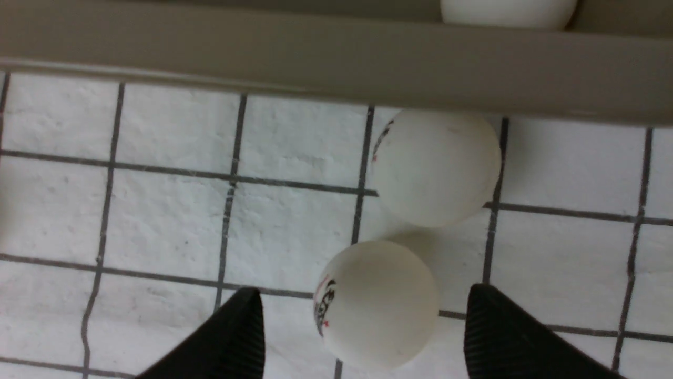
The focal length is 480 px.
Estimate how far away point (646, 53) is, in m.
0.08
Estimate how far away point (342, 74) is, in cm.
8.5
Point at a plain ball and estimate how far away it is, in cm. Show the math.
Pixel: (435, 161)
Edges: (372, 164), (498, 175)
Size in pixels = sqrt((498 - 372)^2 + (175 - 164)^2) = 126 px
Actual size: about 3.8 cm
Depth = focal length * actual size / size in pixels = 480 * 3.8 / 126 = 14.5 cm
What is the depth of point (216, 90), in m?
0.09
